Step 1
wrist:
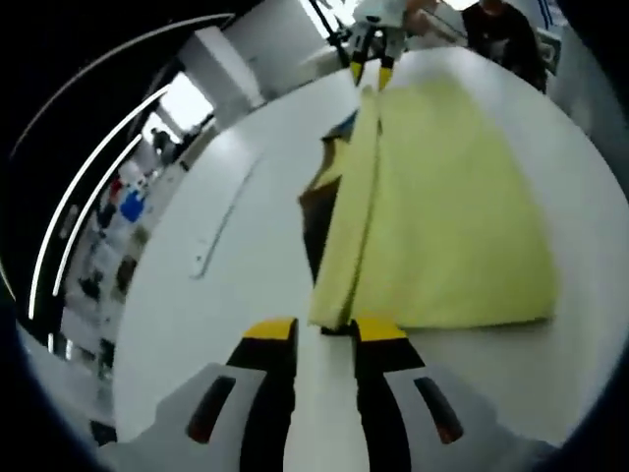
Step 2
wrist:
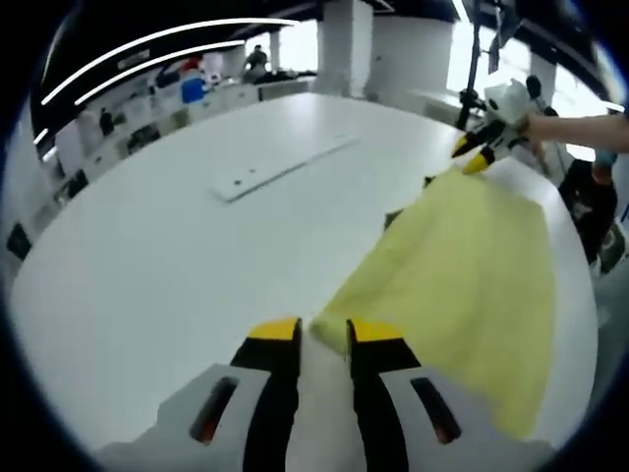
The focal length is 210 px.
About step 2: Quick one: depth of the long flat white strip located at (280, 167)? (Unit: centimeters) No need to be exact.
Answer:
29cm
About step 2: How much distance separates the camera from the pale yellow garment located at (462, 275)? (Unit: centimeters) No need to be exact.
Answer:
15cm
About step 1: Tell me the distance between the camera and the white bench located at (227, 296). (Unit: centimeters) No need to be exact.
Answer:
22cm
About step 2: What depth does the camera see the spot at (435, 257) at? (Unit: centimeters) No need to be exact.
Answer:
17cm
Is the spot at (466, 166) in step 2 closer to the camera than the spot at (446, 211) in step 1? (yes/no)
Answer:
no
